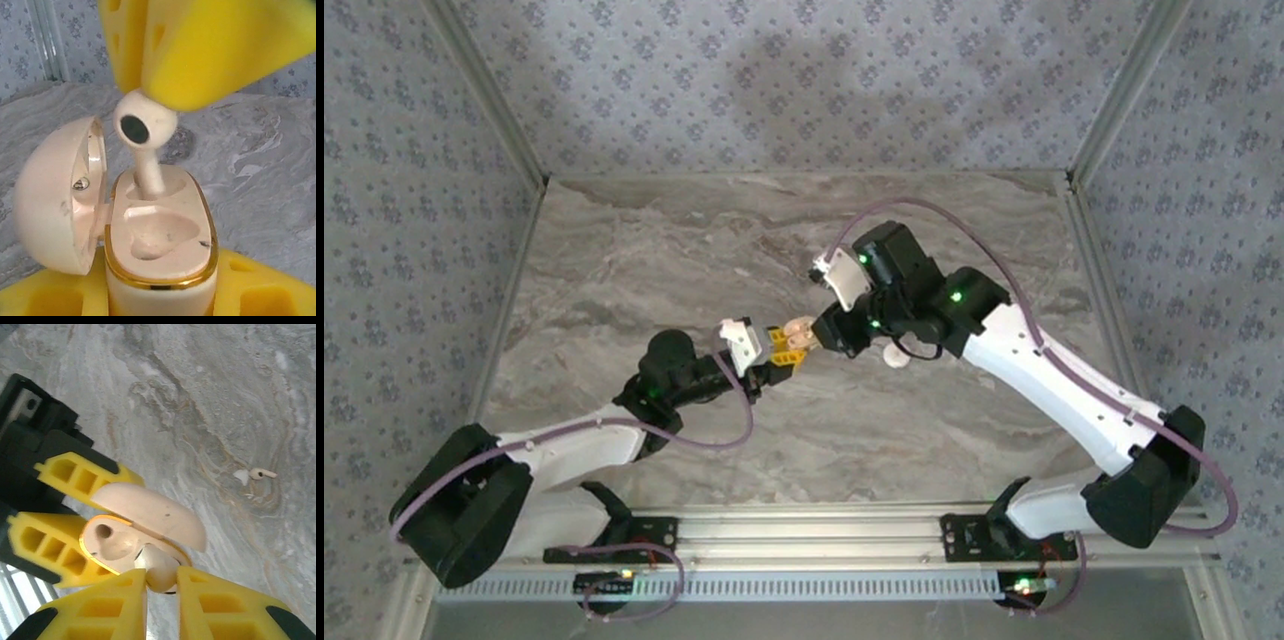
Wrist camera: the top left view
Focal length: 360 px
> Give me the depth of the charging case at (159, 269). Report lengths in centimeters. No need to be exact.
6 cm
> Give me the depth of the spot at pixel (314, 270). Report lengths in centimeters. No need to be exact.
32 cm
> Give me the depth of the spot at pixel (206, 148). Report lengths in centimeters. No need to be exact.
51 cm
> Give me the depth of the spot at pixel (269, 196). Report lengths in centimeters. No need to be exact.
41 cm
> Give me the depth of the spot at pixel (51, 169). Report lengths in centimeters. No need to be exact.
6 cm
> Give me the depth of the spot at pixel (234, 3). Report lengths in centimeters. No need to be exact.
6 cm
